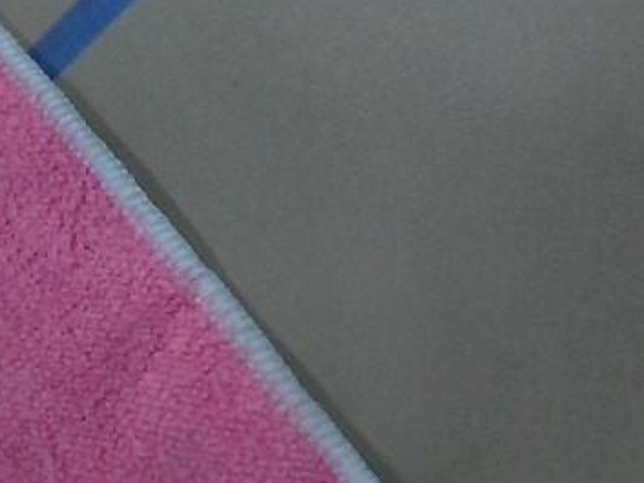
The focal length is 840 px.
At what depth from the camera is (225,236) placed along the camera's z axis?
0.599 ft

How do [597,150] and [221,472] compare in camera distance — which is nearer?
[597,150]

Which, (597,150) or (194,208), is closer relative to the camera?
(597,150)

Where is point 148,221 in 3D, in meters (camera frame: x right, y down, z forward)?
(-0.038, -0.004, 0.188)

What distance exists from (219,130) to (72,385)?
0.220ft

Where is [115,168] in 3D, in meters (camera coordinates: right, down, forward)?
(-0.045, -0.016, 0.192)

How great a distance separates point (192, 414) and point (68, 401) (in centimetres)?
3.3

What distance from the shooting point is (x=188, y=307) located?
7.27 inches

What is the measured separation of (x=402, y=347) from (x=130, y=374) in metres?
0.063

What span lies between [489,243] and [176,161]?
7.1 cm

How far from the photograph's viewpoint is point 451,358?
0.164m

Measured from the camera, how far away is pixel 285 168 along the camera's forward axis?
0.583ft

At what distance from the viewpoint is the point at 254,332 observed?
179 mm

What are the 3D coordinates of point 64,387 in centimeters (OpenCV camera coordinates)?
(-5.8, 3.3, 19.6)

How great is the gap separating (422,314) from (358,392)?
0.069 ft

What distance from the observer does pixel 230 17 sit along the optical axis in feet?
0.602

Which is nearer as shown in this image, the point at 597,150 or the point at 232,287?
the point at 597,150

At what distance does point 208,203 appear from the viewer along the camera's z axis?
184 millimetres

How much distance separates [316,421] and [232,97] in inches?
2.79

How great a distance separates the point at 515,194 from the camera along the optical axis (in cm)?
16.0

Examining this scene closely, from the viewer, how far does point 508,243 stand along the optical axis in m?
0.160
